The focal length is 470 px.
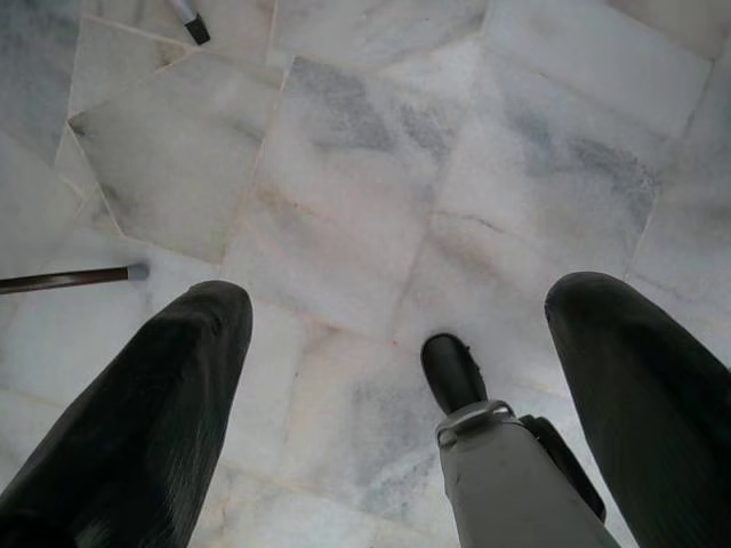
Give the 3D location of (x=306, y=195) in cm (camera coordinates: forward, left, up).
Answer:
(66.8, 8.9, 11.3)

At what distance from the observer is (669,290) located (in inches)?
24.69

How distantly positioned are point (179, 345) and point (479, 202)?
0.613m

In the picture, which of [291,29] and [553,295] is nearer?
[553,295]

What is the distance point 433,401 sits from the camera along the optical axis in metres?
0.647

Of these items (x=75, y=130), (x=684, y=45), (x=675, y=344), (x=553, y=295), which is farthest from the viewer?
(x=75, y=130)

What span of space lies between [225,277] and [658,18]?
0.698 meters

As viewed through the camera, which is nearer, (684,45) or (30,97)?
(684,45)

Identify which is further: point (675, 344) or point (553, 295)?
point (553, 295)

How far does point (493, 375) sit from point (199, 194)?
19.50 inches

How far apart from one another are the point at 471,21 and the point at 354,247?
1.167 feet

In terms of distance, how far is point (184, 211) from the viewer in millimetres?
686

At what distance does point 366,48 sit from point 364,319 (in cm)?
38.5

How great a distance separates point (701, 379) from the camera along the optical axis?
64mm

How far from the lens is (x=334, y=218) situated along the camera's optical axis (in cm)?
66.4

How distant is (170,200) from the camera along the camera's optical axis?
2.260ft

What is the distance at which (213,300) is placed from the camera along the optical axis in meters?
0.086

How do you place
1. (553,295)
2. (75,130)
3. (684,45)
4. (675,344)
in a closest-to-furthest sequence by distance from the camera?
1. (675,344)
2. (553,295)
3. (684,45)
4. (75,130)

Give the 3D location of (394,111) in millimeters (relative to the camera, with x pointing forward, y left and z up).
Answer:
(656, -36, 230)

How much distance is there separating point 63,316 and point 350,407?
45.9 cm

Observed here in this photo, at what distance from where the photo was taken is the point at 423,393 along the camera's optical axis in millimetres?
649

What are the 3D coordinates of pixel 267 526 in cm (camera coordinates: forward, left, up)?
(67.5, 14.7, -36.8)

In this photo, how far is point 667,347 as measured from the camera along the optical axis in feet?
0.228
